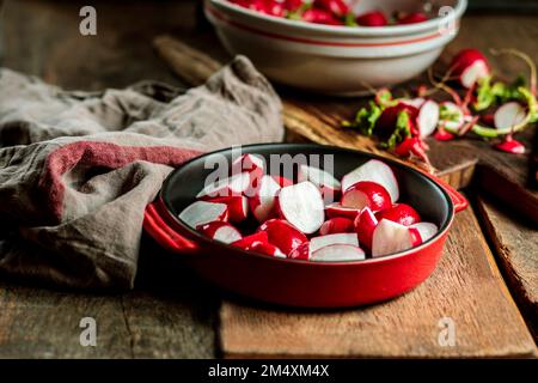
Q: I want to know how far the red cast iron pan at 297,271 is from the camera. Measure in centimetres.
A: The camera is 70.2 centimetres from the red cast iron pan at 297,271.
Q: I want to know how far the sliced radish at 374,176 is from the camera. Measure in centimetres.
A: The camera is 81.3 centimetres from the sliced radish at 374,176.
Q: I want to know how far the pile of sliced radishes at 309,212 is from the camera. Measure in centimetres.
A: The camera is 77.6 centimetres from the pile of sliced radishes at 309,212.
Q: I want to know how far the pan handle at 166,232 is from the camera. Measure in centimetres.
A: The camera is 73.7 centimetres from the pan handle at 166,232.
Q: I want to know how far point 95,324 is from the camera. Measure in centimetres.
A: The camera is 72.1 centimetres from point 95,324.
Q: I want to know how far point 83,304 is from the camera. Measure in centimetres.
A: The camera is 73.9 centimetres from point 83,304.
